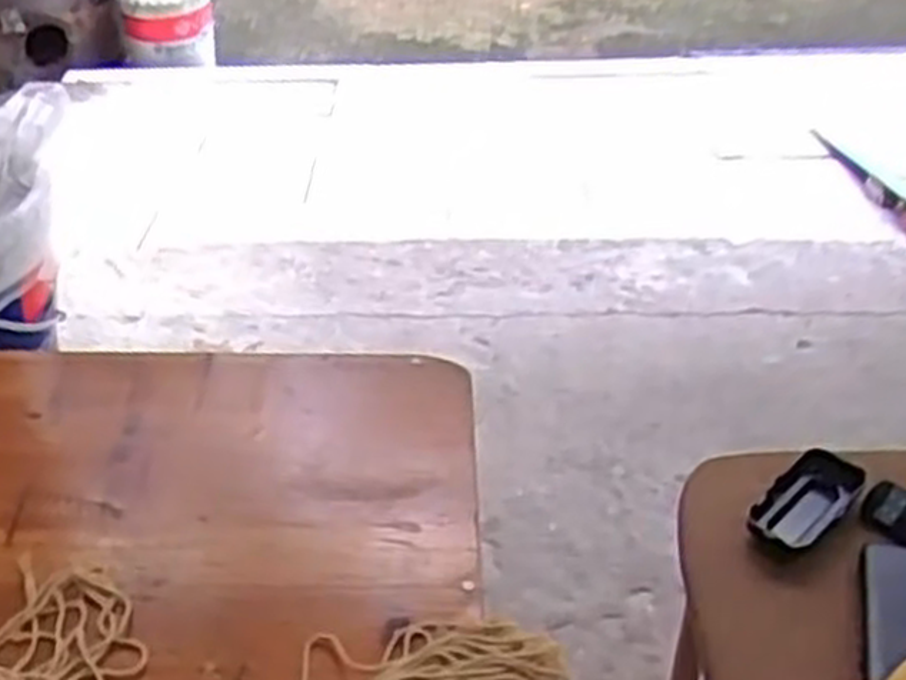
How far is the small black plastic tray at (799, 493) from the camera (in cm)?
88.9
